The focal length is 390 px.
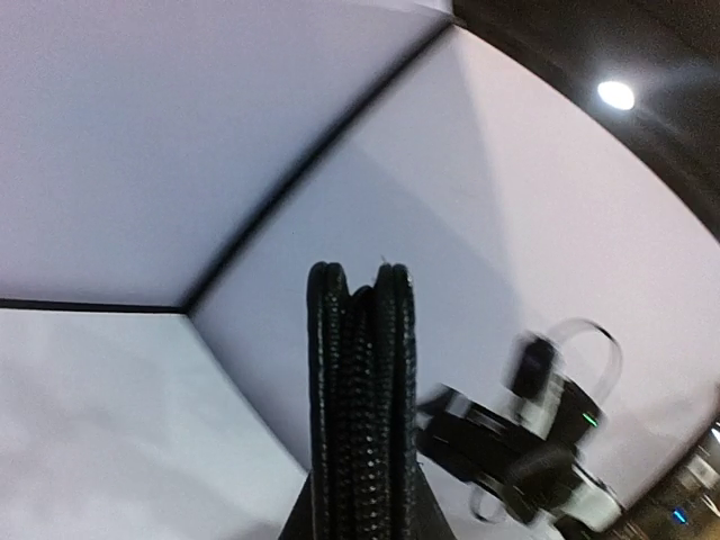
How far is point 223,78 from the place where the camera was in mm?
510

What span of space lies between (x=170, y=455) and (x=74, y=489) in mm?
182

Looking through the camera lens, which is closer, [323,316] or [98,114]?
[323,316]

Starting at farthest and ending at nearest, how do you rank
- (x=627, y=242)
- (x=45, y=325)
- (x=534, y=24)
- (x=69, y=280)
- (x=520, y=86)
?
(x=534, y=24) → (x=520, y=86) → (x=627, y=242) → (x=69, y=280) → (x=45, y=325)

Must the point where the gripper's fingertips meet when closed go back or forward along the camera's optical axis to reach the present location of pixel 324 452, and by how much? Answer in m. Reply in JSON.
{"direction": "back", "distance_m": 0.033}

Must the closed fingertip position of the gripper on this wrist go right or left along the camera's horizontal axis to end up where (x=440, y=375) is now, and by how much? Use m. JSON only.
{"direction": "right", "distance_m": 0.170}

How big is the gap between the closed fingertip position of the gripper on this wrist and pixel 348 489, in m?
0.041

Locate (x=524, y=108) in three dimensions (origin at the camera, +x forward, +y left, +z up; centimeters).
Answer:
(70.8, -36.9, 34.5)

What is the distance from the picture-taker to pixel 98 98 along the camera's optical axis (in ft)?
1.259

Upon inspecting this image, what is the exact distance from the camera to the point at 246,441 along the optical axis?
2.195 ft

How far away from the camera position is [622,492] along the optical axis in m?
0.547

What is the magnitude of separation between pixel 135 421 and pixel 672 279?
981 millimetres

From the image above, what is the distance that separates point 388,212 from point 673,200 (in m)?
0.609

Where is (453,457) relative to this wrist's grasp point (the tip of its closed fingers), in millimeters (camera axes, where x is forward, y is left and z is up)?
(215, -90, -110)

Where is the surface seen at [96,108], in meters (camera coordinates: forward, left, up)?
(0.391, 0.327, 0.211)

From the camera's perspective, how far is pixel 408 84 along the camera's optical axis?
805 millimetres

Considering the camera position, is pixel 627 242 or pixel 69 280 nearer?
pixel 69 280

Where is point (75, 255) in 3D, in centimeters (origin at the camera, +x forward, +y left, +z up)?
(52.6, 45.2, 2.7)

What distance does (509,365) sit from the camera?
666 mm

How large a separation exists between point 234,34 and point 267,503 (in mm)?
738

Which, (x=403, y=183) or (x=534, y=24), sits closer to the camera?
(x=403, y=183)

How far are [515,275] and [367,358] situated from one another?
689mm

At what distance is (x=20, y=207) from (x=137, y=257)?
27.0cm

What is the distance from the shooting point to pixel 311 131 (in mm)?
758

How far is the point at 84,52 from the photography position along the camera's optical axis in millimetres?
325

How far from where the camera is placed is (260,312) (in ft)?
2.828

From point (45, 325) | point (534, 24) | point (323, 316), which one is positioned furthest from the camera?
point (534, 24)
